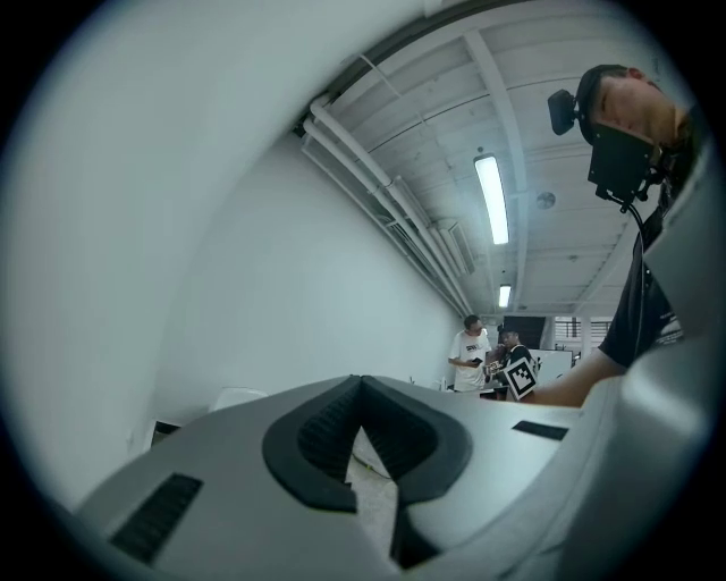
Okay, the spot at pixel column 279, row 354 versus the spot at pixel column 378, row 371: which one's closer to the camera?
spot at pixel column 279, row 354

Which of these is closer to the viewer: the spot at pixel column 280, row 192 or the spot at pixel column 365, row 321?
spot at pixel column 280, row 192

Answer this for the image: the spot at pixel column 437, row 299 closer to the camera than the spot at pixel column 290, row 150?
no

